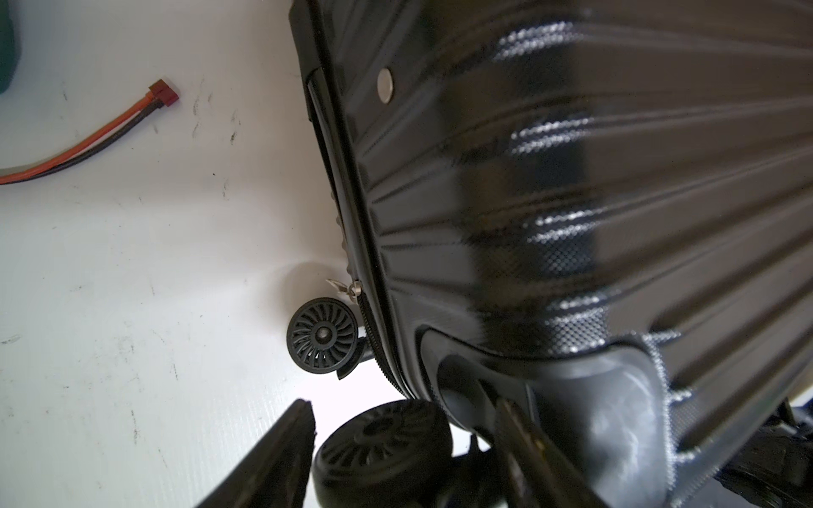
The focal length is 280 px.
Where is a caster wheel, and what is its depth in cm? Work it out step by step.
Position in the image: (323, 329)
Edges: (286, 336), (357, 334)
Apparent size = sqrt((357 - 286)^2 + (336 - 334)^2) = 71 px
Actual size ≈ 5.4 cm
Distance = focal length * actual size / apparent size = 280 * 5.4 / 71 = 21.3 cm
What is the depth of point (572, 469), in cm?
6.5
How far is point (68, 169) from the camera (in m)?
0.185
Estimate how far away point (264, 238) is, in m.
0.231
